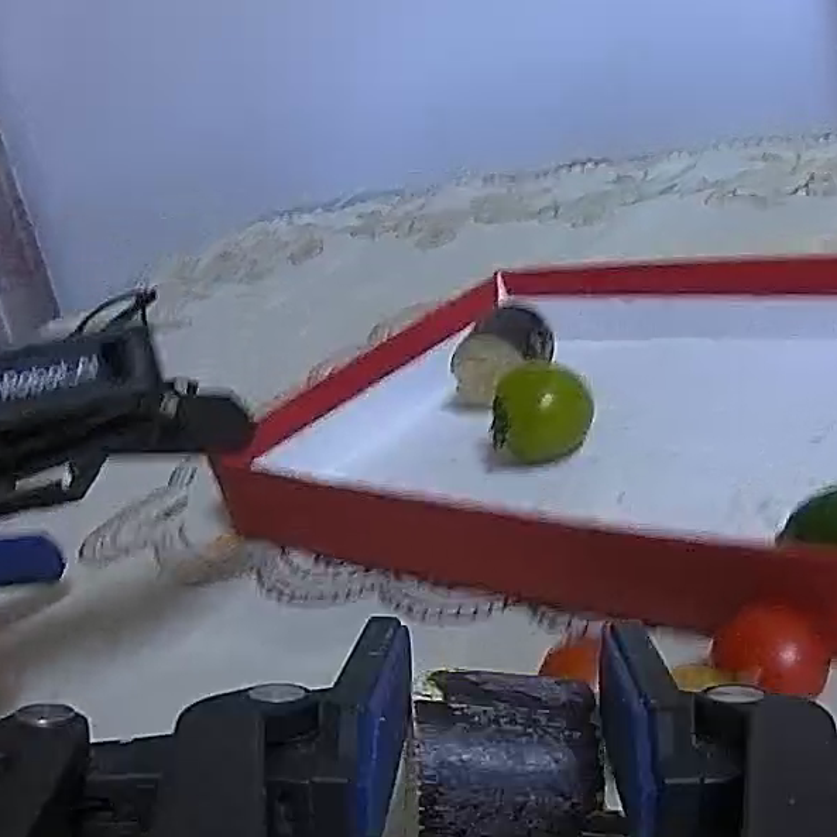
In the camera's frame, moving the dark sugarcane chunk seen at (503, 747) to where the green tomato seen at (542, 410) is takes 14 mm right, 38 mm up and 230 mm forward.
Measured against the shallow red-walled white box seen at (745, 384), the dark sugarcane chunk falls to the left in the image.
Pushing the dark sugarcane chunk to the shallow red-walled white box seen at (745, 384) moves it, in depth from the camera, farther
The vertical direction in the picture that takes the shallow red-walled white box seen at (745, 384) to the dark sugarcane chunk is down.
